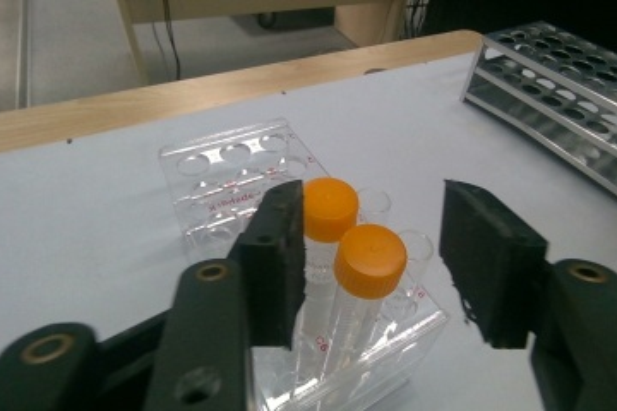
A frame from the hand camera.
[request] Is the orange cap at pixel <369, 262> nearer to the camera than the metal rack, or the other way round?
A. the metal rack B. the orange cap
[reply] B. the orange cap
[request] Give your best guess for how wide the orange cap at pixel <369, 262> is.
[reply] 0.8 inches
